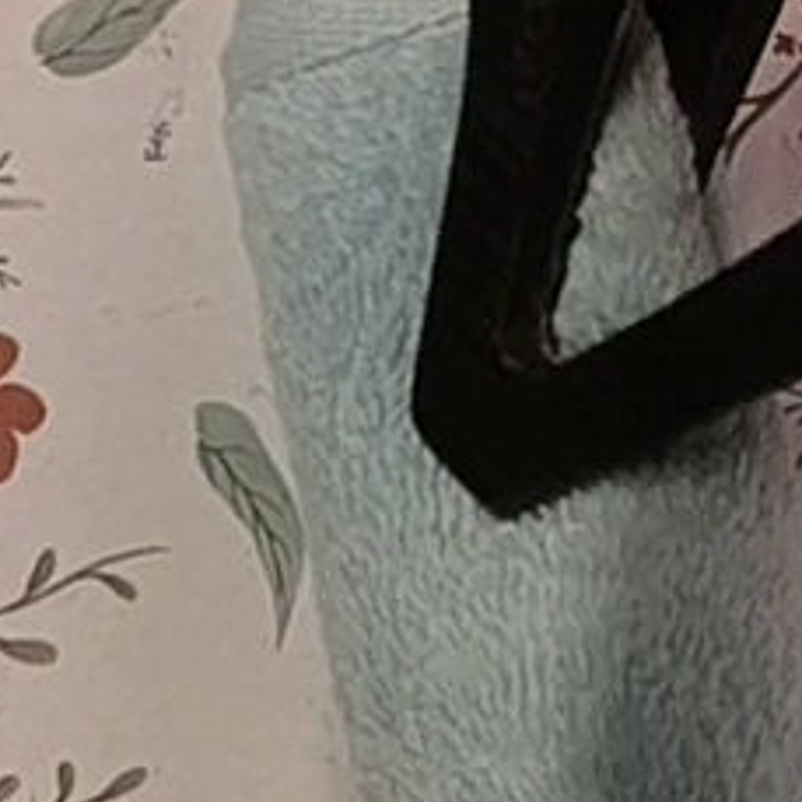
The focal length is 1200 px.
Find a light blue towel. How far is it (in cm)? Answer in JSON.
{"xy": [604, 779], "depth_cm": 10.6}
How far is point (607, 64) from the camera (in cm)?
9.9
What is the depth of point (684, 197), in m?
0.112
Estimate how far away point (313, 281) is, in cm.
12.2
